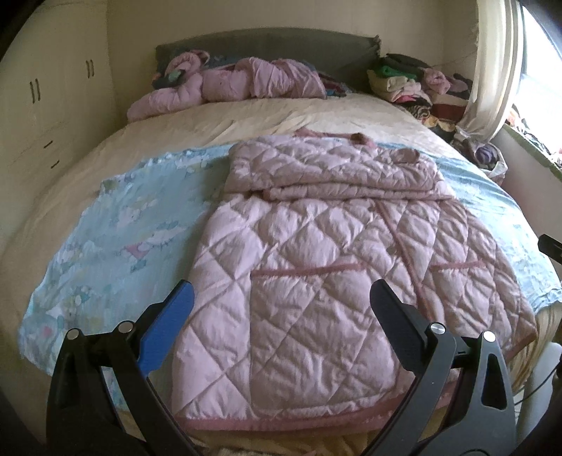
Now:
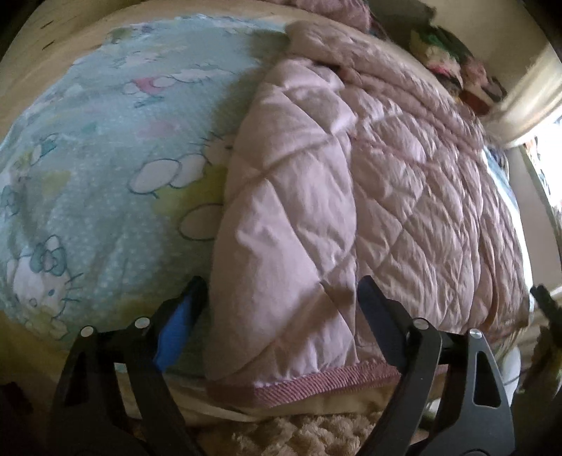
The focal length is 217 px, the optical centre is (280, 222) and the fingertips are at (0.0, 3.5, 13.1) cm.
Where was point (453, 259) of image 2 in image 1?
[347, 345]
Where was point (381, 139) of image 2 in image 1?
[285, 260]
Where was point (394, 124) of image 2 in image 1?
[301, 238]
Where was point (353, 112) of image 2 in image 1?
[263, 244]
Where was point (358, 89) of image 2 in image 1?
[279, 208]
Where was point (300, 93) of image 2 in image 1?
[219, 247]
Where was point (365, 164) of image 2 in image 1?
[258, 295]
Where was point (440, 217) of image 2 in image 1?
[329, 316]
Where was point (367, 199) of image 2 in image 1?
[259, 320]
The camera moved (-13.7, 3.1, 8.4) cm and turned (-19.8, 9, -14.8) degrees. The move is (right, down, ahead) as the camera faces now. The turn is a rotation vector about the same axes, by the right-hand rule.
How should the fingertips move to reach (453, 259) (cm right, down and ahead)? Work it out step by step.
In image 1: (347, 345)
Lens distortion: too large to triangulate
Depth by eye ~ 13.8 cm
Right of the camera ~ 14.7 cm
Down from the camera ~ 3.1 cm
From the fingertips = (right, down, depth) - fingertips = (14.7, 3.1, 13.8) - (0.0, 3.5, 13.1) = (14.7, -0.4, 0.7) cm
Would closing now pinch that exact spot? no
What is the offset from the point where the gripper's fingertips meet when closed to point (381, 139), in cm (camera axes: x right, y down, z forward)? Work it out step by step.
In image 1: (285, 260)
Lens distortion: too large to triangulate
Depth by eye ~ 17.5 cm
Right of the camera ~ 9.4 cm
Down from the camera ~ -7.8 cm
From the fingertips = (right, down, depth) - fingertips = (9.4, -7.8, 17.5) - (0.0, 3.5, 13.1) = (9.4, -11.3, 4.4) cm
Would closing now pinch that exact spot? no
